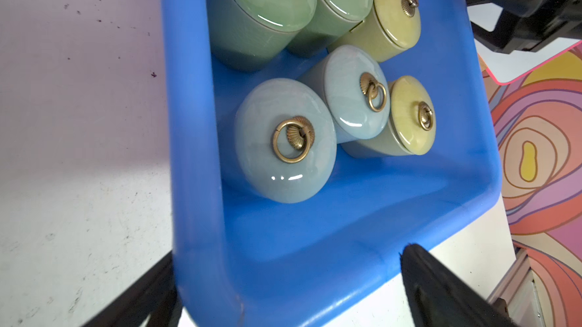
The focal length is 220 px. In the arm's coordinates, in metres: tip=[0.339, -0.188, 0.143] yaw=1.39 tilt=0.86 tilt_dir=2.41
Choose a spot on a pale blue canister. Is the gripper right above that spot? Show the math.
Pale blue canister: at (285, 142)
Where the gripper would land: (222, 220)
Gap right in the image ≈ 0.010 m
Gap up in the image ≈ 0.053 m
Image right, in the arm's axes = (cos(yaw), sin(yaw)) = (cos(1.39), sin(1.39)) = (0.180, 0.984)
Image up, in the arm's axes = (-sin(yaw), cos(yaw)) = (-0.984, 0.180)
Move = gap right × image right + gap up × image up = 0.010 × (0.180, 0.984) + 0.053 × (-0.984, 0.180) = (-0.050, 0.019) m
Target = tip + move = (0.339, -0.188) + (-0.050, 0.019) = (0.289, -0.169) m
Distance to move = √((-0.050)² + 0.019²) = 0.053 m
Lined up (within 0.02 m)? 0.053 ≥ 0.02, so no
